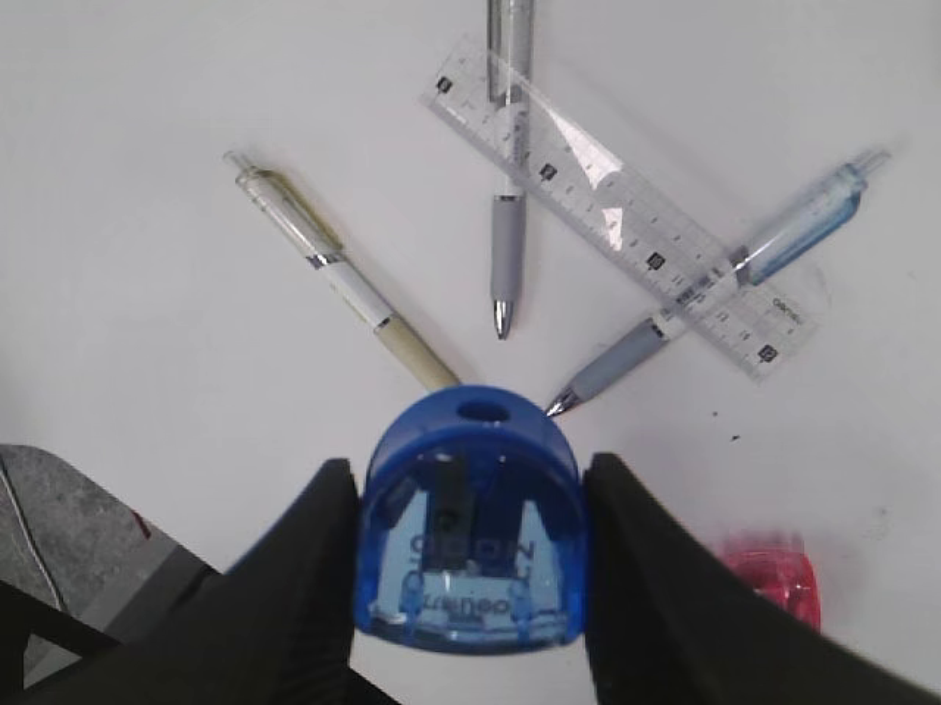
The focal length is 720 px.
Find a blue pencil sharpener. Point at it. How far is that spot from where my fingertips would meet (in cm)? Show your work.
Where the fingertips would meet: pixel (466, 475), depth: about 12.1 cm
Blue pencil sharpener: pixel (472, 558), depth: about 10.7 cm
Ahead = object depth - fingertip depth = 10.7 - 12.1 = -1.4 cm
Right of the fingertips: about 0.1 cm
Down from the fingertips: about 0.9 cm
Distance = sqrt(ahead^2 + right^2 + down^2) = sqrt((-1.4)^2 + 0.1^2 + 0.9^2) = 1.7 cm
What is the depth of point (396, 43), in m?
0.280
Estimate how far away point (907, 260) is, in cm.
24.9
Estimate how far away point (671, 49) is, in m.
0.257
